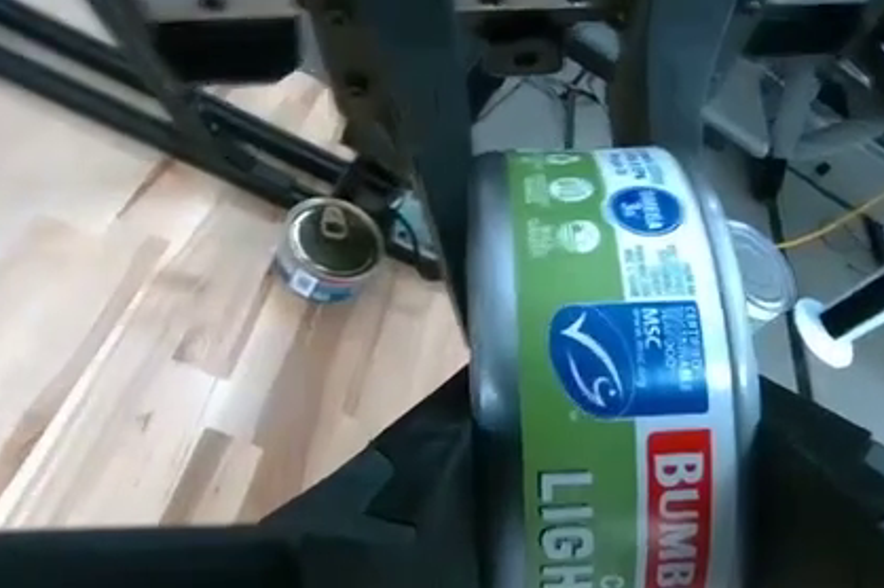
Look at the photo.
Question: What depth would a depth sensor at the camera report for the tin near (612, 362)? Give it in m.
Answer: 0.085

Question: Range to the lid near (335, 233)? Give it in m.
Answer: 0.605

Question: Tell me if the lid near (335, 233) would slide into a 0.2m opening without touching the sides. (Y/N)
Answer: Y

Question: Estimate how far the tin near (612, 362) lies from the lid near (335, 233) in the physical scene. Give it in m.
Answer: 0.556

